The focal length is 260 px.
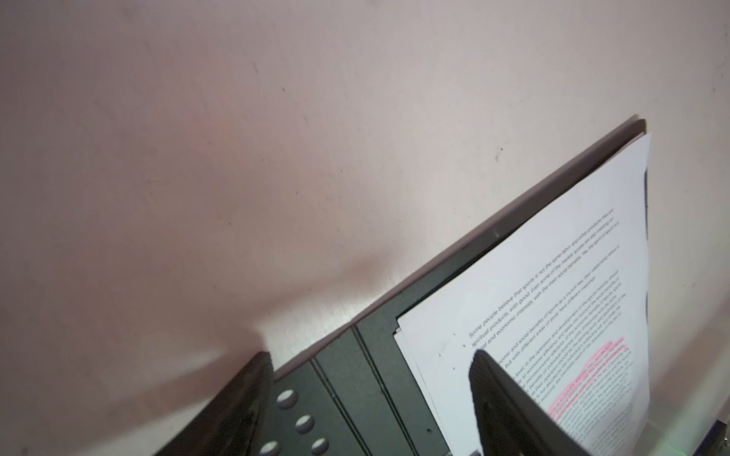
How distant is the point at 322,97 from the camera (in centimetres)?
9.0

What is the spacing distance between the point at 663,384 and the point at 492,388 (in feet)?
1.20

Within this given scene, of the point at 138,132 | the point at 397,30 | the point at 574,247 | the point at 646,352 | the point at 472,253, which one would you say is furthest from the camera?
the point at 646,352

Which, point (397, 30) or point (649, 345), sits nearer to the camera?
point (397, 30)

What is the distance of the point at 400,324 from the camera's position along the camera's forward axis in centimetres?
11.9

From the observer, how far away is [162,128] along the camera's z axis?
7.4 centimetres

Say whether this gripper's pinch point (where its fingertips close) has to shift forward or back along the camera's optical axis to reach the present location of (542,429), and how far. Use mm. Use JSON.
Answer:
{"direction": "back", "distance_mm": 33}

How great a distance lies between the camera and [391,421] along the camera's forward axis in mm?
126

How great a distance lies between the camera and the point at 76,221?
2.74 inches

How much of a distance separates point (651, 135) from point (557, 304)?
13.7 cm

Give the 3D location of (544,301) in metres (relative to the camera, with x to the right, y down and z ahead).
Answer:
(0.114, 0.046, 0.163)

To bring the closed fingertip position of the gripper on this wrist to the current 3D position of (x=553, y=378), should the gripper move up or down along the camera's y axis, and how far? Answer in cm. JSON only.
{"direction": "down", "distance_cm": 5.1}

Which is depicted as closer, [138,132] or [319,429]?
[138,132]

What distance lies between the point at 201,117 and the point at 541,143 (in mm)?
159

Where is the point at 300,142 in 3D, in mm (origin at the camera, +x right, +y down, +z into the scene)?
(-23, -27, 90)

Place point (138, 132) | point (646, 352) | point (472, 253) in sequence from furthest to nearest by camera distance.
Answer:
point (646, 352) > point (472, 253) > point (138, 132)

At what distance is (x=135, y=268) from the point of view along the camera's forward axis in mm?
76

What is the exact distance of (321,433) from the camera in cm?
11.1

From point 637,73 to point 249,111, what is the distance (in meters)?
0.23

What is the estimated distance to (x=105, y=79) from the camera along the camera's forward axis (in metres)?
0.07

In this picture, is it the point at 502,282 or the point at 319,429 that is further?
the point at 502,282

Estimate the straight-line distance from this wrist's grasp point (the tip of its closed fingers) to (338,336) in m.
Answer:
0.02

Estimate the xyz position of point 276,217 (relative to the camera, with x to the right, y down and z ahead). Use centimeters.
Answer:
(-3.2, -0.2, 9.0)

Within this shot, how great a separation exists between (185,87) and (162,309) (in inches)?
2.52

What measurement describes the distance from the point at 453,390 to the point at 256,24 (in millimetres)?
177

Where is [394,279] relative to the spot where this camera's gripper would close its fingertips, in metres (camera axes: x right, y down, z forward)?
(0.013, -0.028, 0.020)

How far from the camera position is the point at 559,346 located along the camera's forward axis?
178mm
